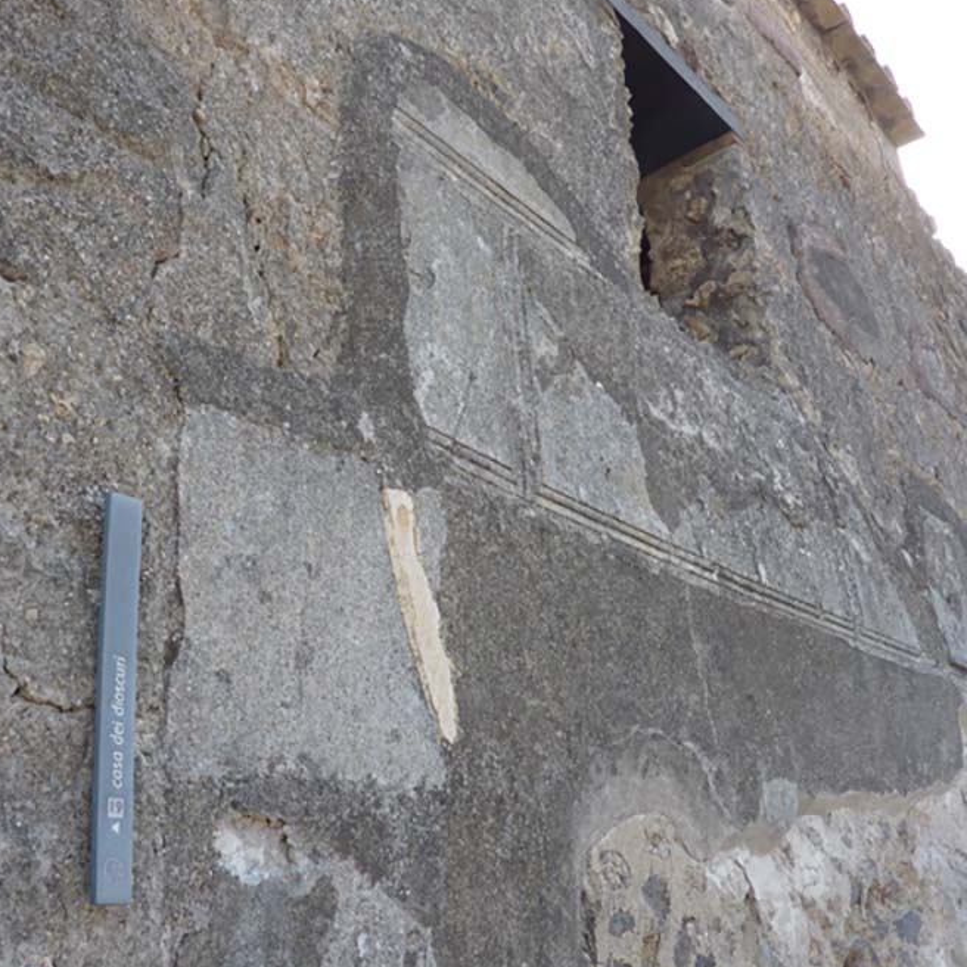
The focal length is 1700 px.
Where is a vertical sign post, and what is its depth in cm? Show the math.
Location: (114, 708)
Edge pixels: (111, 904), (121, 494)
Apparent size = sqrt((121 - 111)**2 + (904 - 494)**2) = 410 px
Physical size ~ 65.0 cm
Distance = focal length * physical size / apparent size = 1700 * 65.0 / 410 = 269.5 cm
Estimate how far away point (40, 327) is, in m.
2.825
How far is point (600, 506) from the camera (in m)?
3.981
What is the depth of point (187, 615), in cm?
286.4
